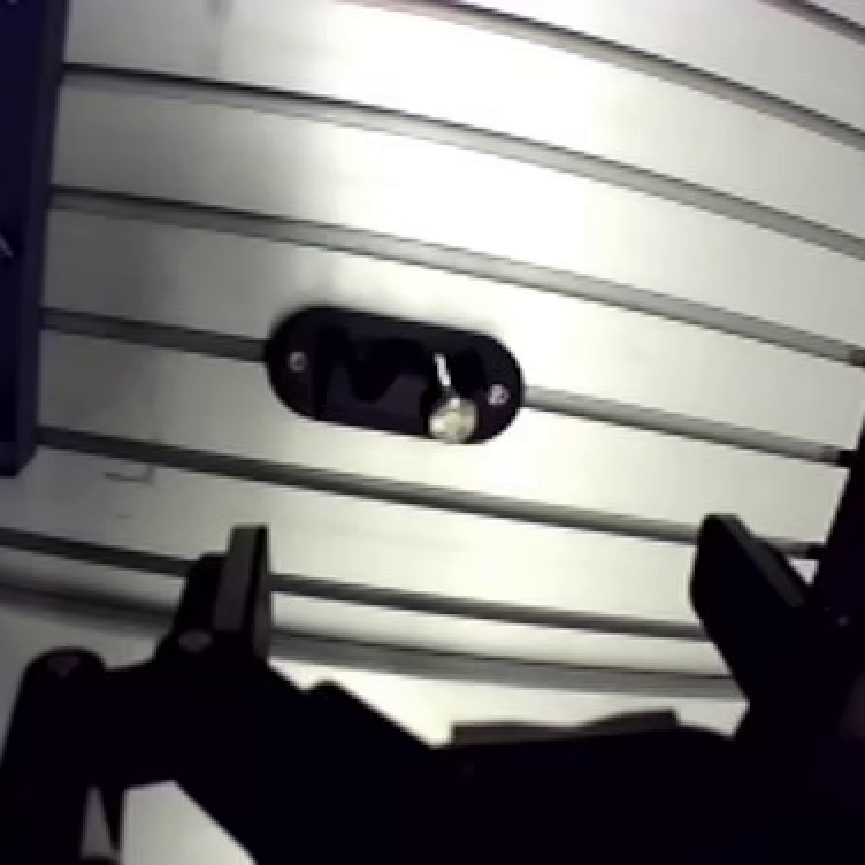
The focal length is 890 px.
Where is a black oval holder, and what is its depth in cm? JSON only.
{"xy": [343, 360], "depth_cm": 34.2}
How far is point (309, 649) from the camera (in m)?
0.393
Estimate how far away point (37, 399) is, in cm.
34.7
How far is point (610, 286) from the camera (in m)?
0.357
